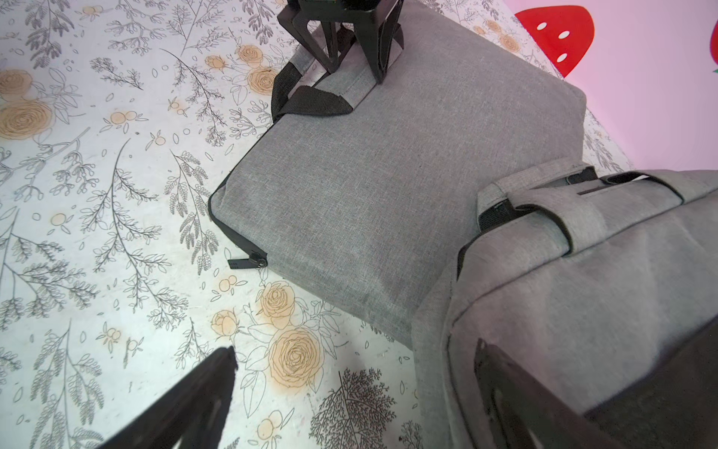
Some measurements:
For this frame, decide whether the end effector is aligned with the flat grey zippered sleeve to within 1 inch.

No.

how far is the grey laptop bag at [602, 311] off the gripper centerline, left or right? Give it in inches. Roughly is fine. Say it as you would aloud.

Five inches to the right.

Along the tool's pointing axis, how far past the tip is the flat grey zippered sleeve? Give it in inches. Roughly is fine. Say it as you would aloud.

Six inches.

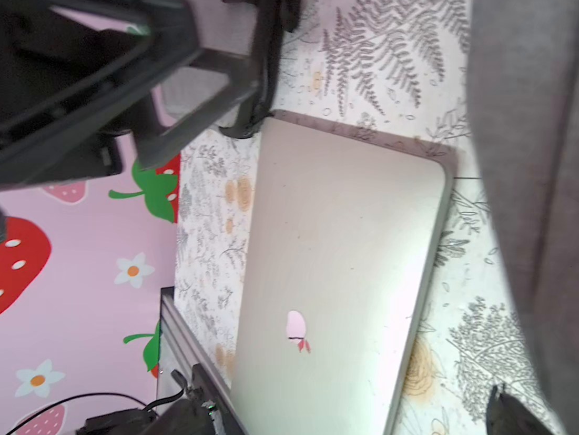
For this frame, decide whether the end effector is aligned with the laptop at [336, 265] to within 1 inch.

No.

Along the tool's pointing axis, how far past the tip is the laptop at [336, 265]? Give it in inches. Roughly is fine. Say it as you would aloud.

Six inches.

